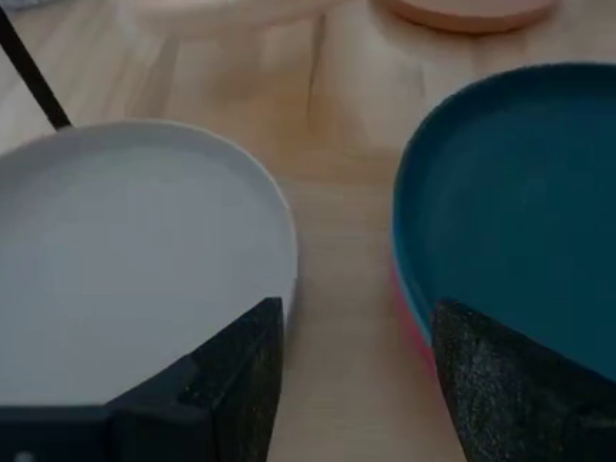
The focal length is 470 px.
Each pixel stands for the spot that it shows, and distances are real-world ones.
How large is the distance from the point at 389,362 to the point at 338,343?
2.3 cm

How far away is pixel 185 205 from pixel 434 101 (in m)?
0.214

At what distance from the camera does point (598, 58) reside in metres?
0.382

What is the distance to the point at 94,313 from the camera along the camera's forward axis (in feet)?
0.691

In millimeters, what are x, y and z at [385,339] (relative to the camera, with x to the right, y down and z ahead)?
(33, 47, 198)

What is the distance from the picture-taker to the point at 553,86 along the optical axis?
0.223 m

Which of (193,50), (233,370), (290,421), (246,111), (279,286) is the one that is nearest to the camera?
(233,370)

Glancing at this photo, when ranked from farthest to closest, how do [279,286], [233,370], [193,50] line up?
[193,50], [279,286], [233,370]

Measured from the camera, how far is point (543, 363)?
71 mm

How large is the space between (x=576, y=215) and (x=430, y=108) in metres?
0.178

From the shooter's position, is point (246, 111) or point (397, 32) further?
point (397, 32)

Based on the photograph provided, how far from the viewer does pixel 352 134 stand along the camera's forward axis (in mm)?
340

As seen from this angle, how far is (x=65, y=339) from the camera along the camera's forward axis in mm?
203

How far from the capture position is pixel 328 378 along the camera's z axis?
189 mm

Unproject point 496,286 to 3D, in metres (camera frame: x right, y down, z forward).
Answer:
(0.073, 0.021, 0.176)

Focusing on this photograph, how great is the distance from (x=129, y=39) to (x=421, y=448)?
41.9 cm

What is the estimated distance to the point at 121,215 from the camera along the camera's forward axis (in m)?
0.245

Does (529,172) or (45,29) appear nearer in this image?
(529,172)

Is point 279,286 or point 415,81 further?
point 415,81

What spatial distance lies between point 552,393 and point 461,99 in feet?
0.578

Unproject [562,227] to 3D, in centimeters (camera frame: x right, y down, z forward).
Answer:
(10.9, -0.2, 19.5)

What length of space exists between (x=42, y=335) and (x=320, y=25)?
1.148ft

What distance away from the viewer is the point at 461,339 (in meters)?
0.087
